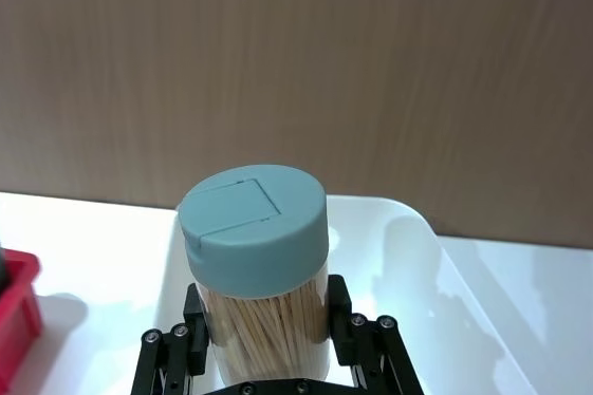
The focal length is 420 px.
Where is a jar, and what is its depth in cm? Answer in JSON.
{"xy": [253, 222], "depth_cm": 11.4}
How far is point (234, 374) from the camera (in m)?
0.14
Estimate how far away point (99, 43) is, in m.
0.39
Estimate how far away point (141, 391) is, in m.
0.12
